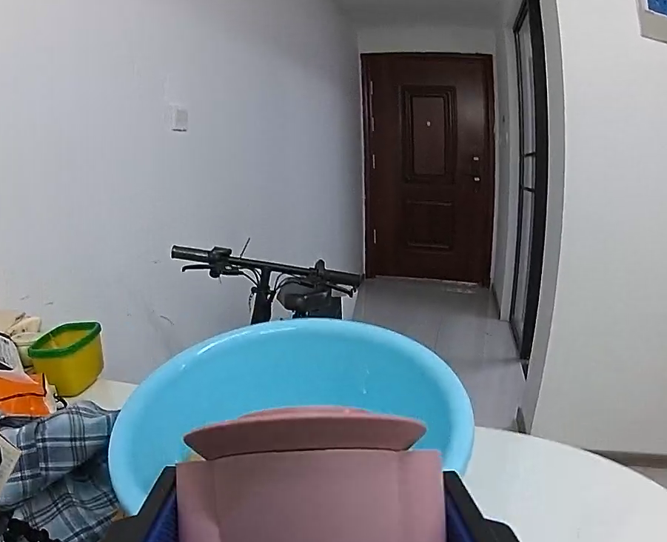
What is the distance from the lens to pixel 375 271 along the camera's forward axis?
451.9 cm

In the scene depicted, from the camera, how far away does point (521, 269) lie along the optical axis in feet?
9.698

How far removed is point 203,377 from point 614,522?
1.567 ft

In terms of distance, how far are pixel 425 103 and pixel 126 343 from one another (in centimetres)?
362.2

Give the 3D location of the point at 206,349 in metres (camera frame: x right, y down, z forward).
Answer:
(-0.134, 0.081, 0.462)

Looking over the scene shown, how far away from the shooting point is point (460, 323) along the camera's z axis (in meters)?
3.267

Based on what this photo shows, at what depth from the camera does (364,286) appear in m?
4.170

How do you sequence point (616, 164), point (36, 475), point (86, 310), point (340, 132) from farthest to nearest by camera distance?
point (340, 132) → point (616, 164) → point (86, 310) → point (36, 475)

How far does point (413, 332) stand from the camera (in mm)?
3055

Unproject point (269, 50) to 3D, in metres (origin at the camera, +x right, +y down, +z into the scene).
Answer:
(-0.301, -1.135, 2.110)

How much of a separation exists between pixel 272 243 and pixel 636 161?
169.3 centimetres

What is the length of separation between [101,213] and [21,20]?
0.591m

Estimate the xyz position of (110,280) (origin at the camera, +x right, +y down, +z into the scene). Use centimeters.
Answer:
(-62.1, 0.7, 117.1)

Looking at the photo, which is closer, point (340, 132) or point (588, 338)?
point (588, 338)

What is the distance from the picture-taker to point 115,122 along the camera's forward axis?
3.766 feet

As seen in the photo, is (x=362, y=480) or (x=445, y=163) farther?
(x=445, y=163)

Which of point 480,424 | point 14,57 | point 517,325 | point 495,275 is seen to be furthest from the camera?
point 495,275

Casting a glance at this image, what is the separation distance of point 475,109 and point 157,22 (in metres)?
3.300

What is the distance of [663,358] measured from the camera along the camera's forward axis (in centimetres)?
138.4

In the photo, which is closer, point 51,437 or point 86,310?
point 51,437

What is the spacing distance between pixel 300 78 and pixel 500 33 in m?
1.934

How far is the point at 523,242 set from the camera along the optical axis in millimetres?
2880

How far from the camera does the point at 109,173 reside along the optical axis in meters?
1.151
